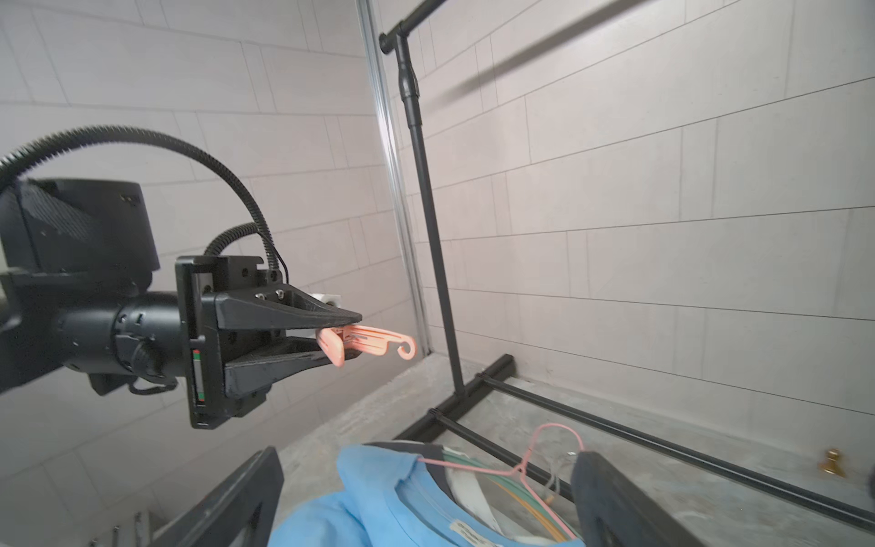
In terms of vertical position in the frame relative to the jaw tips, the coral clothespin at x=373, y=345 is further up.
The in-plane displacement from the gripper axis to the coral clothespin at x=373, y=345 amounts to 3.4 cm left and 3.2 cm down.
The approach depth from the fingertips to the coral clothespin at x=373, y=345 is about 10.2 cm.
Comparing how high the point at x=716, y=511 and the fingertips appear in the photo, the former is lower.
